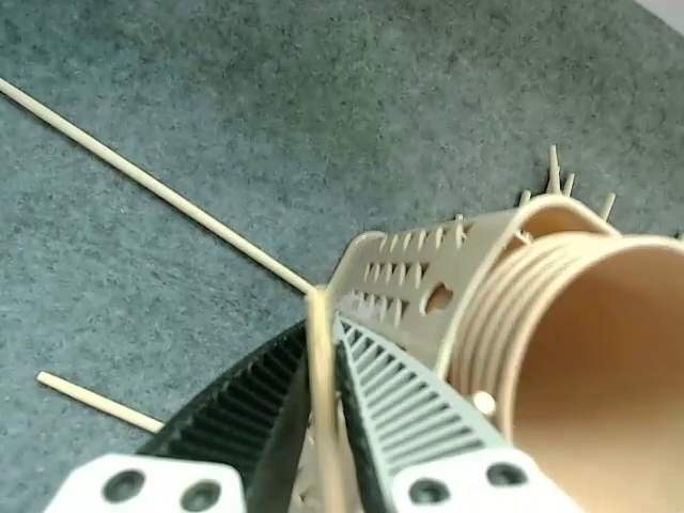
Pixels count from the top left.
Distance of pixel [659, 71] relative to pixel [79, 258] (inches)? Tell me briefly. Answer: From pixel [79, 258] to pixel [659, 71] it is 16.0 in.
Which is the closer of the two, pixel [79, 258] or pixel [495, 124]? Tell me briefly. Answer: In the depth comparison of pixel [79, 258] and pixel [495, 124], the closer one is pixel [79, 258].
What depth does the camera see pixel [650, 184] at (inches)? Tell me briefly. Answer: Pixel [650, 184] appears at a camera distance of 13.8 in.
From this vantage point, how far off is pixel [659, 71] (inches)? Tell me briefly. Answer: In this image, the depth of pixel [659, 71] is roughly 14.0 in.
